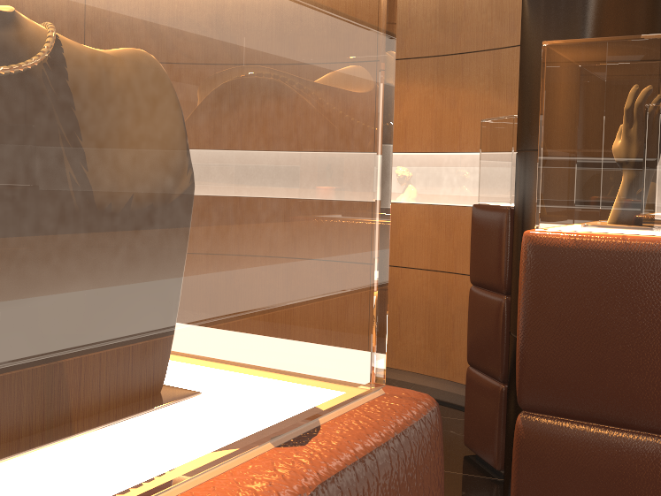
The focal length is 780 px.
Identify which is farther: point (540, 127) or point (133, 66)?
point (540, 127)

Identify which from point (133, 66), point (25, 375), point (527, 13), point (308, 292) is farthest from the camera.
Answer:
point (527, 13)

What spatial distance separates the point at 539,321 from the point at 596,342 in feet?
0.50

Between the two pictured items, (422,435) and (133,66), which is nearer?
(133,66)

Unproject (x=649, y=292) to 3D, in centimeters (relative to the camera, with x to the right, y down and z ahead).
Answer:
(78, 11, 191)

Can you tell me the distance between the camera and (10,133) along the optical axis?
222 millimetres

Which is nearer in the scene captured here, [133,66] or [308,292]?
[133,66]

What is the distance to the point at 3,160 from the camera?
0.22 m

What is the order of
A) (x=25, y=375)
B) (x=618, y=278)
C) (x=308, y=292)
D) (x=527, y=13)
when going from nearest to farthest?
(x=25, y=375) < (x=308, y=292) < (x=618, y=278) < (x=527, y=13)

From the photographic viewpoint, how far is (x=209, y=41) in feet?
0.96

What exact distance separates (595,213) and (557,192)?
11cm

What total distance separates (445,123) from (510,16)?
0.93m

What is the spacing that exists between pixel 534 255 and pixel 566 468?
0.56 meters

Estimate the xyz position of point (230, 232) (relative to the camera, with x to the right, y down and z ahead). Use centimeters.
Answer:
(-4, -1, 31)

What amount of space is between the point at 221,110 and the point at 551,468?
1975mm

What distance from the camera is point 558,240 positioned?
203cm

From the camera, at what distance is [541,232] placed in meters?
2.05

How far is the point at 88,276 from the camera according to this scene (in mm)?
250

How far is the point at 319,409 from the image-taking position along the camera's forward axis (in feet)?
1.25

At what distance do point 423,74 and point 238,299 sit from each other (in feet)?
19.6

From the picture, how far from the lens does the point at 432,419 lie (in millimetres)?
430

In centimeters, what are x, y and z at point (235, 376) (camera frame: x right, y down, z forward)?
(-4, 5, 32)

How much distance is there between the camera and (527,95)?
3435mm
